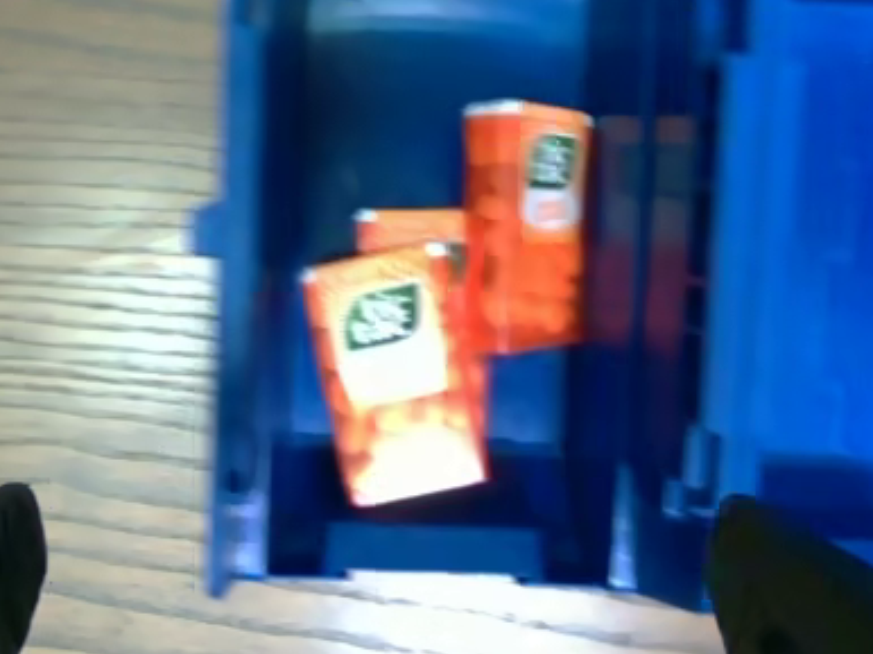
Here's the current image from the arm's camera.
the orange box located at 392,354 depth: 18.1 centimetres
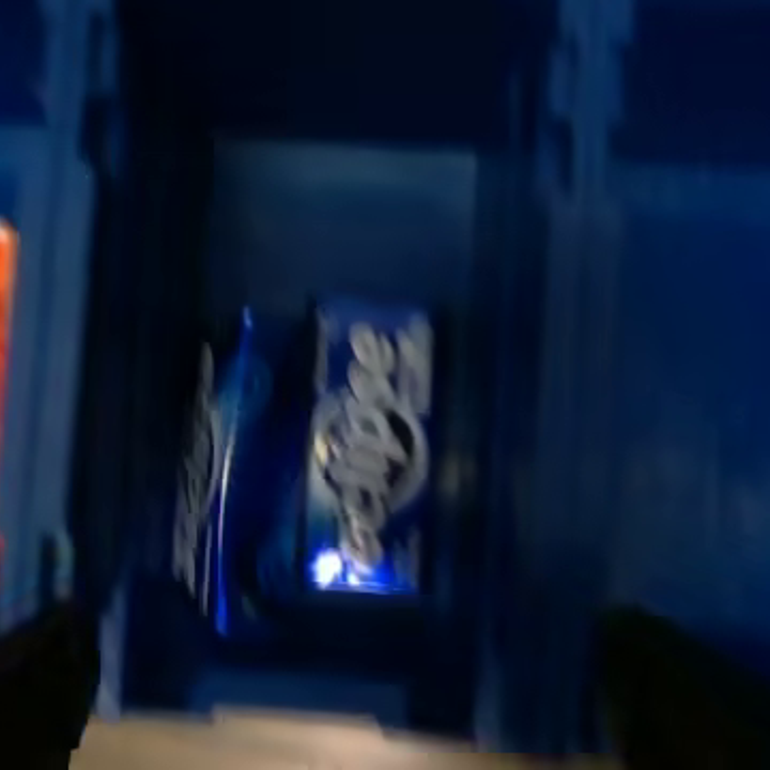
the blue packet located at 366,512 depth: 18.1 centimetres
